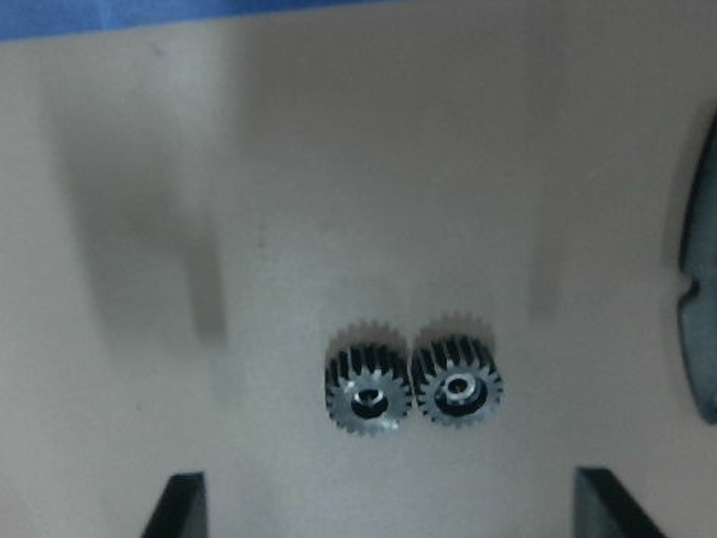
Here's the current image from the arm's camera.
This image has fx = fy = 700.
Operator: What's the camera depth reading for pixel column 447, row 429? (in cm)
Robot: 19.5 cm
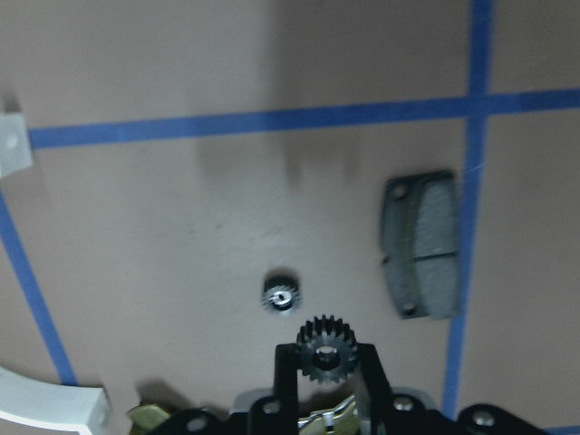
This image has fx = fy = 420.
Operator: What's the camera depth reading for pixel column 374, row 169? (in cm)
Robot: 21.3 cm
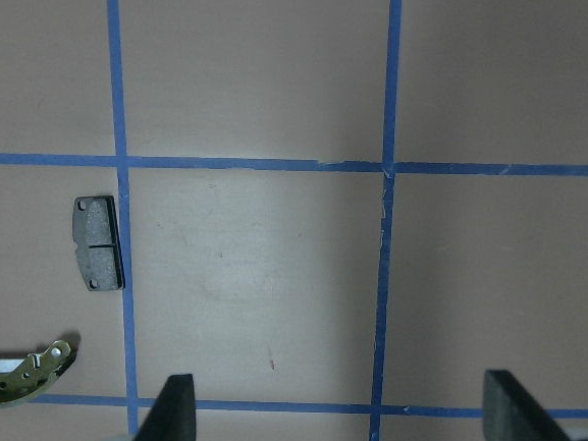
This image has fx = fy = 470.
Operator: What's the camera depth reading for pixel column 492, row 275? (in cm)
Robot: 43.8 cm
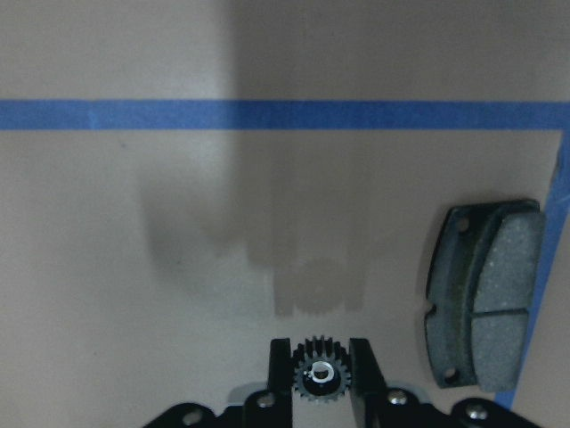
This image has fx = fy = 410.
Operator: What's the camera depth reading for pixel column 311, row 381? (in cm)
Robot: 13.1 cm
